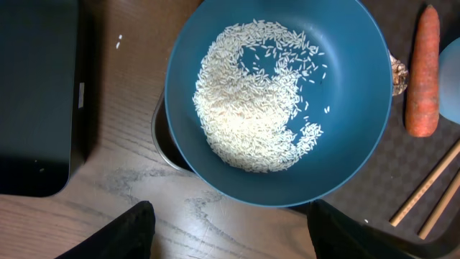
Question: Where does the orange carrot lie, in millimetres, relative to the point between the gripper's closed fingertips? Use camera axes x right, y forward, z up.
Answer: (206, 154, 58)

